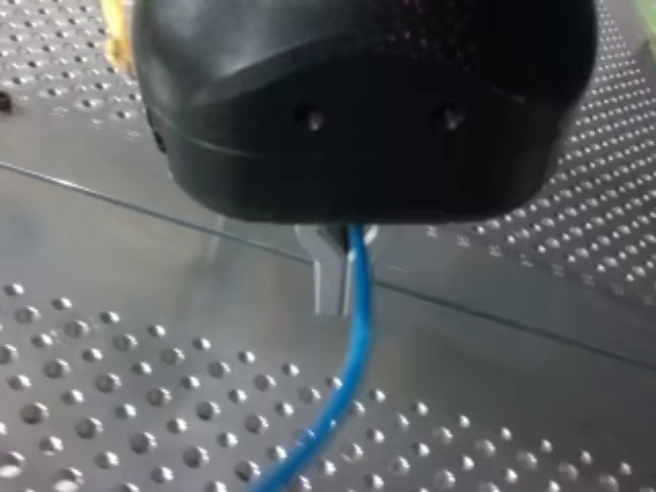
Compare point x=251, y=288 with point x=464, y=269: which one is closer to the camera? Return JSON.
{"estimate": "point x=251, y=288"}
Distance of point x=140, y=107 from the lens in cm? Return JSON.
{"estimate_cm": 36.6}
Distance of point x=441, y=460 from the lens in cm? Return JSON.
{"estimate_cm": 26.2}
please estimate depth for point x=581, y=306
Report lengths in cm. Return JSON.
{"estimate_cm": 36.5}
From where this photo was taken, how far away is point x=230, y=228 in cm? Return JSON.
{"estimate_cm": 31.8}
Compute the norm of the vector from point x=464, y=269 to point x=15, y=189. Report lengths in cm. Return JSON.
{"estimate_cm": 23.7}
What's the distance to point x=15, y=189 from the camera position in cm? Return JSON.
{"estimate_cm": 29.0}
